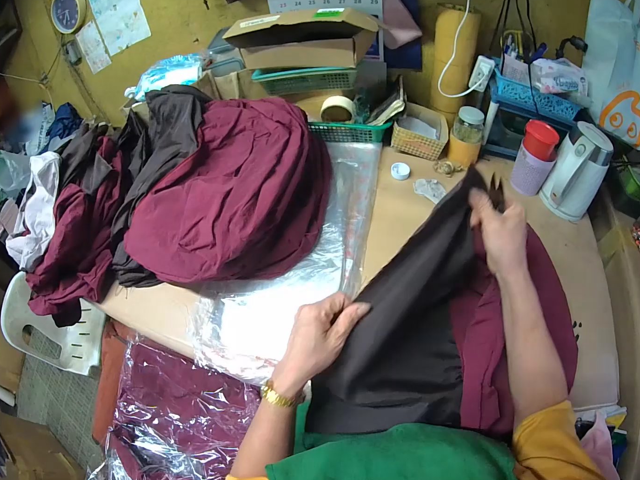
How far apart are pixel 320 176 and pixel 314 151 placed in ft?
0.236

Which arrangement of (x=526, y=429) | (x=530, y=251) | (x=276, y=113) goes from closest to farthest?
1. (x=526, y=429)
2. (x=530, y=251)
3. (x=276, y=113)

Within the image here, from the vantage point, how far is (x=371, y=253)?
1.689ft

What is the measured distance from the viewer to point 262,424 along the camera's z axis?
0.986ft

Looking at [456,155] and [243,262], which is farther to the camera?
[456,155]

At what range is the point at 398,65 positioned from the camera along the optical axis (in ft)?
2.154

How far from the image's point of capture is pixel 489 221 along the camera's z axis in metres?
0.279

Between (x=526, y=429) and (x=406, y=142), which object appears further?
(x=406, y=142)

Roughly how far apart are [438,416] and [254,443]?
24.9cm

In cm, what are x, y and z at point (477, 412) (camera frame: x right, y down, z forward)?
(21.1, 23.3, 29.2)

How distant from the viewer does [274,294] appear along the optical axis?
0.483 metres

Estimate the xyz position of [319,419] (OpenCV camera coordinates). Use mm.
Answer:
(-5, 262, 361)

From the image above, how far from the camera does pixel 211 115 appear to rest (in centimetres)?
55.9

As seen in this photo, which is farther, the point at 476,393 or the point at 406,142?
the point at 406,142

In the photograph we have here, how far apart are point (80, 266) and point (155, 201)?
0.284 metres

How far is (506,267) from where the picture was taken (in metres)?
0.270

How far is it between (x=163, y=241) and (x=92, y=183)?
32.9 centimetres

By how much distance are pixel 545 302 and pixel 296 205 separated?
47.8cm

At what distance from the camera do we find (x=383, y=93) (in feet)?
2.274

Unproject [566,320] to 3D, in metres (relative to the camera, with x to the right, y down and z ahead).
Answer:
(0.414, 0.132, 0.333)

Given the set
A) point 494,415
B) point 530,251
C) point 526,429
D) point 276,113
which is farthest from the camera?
point 276,113

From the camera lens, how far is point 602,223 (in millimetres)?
535

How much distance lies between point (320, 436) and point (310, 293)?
0.787 feet
